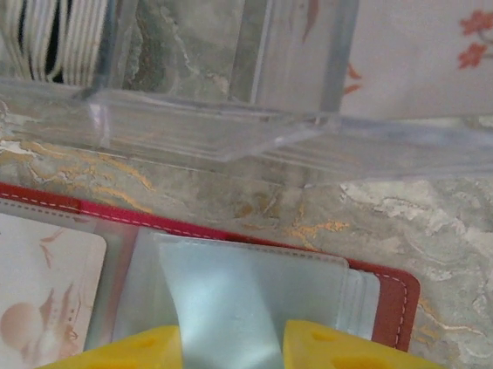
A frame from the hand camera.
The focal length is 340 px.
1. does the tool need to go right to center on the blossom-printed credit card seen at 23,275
No
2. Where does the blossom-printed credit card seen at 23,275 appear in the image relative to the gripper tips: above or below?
Above
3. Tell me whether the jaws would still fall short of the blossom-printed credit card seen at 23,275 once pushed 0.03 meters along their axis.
No
